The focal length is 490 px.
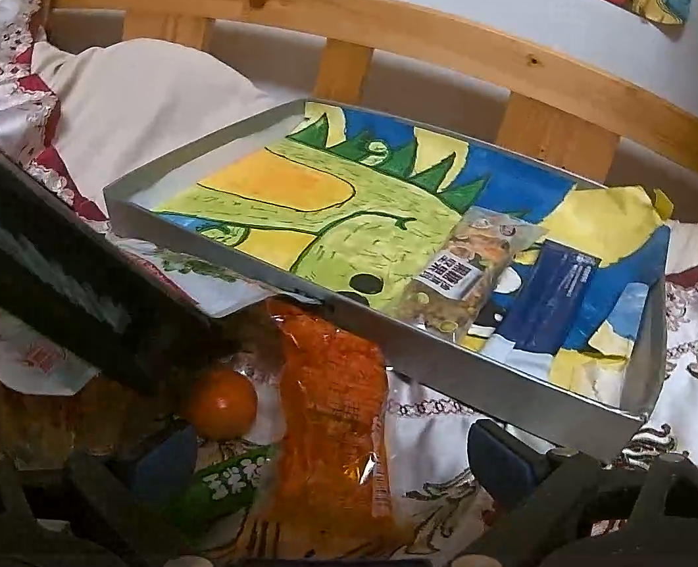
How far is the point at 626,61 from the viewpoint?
0.439m

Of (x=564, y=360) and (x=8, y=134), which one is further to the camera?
(x=8, y=134)

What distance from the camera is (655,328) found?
0.784ft

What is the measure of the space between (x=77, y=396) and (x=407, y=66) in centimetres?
43.2

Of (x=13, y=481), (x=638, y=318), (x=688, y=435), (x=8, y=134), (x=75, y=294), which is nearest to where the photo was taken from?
(x=13, y=481)

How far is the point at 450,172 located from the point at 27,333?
0.358 m

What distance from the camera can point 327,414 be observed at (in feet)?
0.573

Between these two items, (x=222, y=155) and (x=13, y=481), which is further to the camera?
(x=222, y=155)

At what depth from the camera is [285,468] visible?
0.157m

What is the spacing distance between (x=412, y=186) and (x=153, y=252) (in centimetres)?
24.9

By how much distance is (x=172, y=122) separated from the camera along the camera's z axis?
433 mm

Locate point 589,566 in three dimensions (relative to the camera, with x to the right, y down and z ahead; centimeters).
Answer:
(3.2, 3.6, 5.0)

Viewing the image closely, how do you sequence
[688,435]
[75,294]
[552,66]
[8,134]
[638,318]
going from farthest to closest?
[552,66]
[8,134]
[638,318]
[688,435]
[75,294]

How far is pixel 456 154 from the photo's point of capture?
42.4 cm

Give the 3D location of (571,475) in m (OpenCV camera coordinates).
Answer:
(0.042, 0.036, 0.081)

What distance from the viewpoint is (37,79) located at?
36.1 cm

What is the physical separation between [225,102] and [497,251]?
13.06 inches

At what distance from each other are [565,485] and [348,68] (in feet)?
1.525

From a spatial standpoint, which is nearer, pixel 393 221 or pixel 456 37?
pixel 393 221

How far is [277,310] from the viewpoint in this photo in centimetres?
19.9

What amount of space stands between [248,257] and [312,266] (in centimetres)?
5.7

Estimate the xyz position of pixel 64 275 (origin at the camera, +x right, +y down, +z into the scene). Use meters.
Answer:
(-0.057, -0.002, 0.087)

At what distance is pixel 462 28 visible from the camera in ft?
1.367
